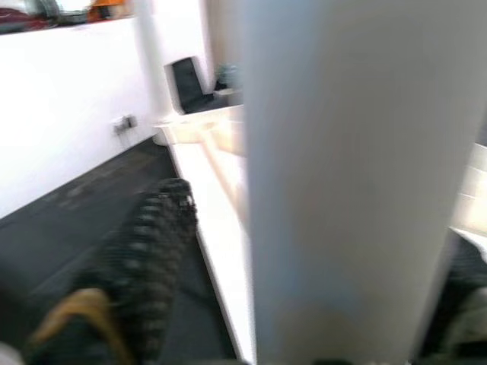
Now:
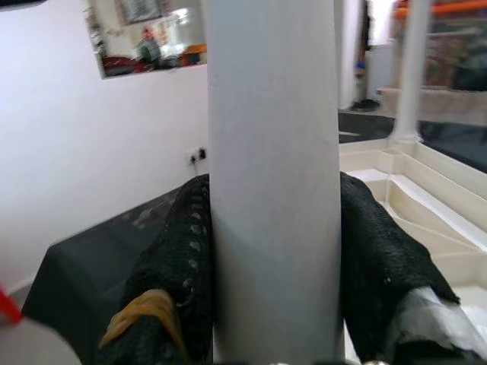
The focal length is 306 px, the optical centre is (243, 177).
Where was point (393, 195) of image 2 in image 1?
hidden
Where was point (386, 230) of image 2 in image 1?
on the gripper
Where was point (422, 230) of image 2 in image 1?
hidden
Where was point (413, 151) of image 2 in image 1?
hidden
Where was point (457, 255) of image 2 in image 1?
hidden
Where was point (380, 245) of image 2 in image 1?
on the gripper
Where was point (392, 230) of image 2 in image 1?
on the gripper
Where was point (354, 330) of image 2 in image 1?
on the gripper
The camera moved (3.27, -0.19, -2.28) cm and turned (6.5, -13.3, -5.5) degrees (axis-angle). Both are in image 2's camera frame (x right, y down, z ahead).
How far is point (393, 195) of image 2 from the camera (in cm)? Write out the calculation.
Same point in image 1: hidden, so can't triangulate
Depth by eye ≈ 40.7 cm
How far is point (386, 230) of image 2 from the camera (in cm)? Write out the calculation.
Same point in image 1: it moves with the camera, so can't triangulate
Depth by eye ≈ 6.3 cm
